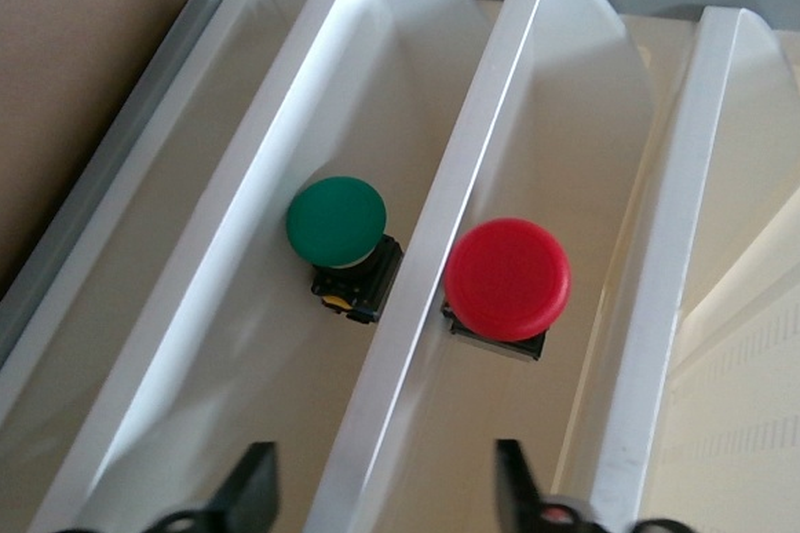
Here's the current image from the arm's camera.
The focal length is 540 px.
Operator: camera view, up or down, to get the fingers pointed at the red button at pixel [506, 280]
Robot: up
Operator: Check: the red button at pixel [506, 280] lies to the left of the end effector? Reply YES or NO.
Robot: NO
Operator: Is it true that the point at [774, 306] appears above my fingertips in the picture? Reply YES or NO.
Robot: YES
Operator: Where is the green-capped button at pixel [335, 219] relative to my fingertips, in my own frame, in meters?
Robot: 0.022m to the left, 0.075m up, 0.043m forward
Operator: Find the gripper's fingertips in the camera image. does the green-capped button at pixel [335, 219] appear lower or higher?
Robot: higher
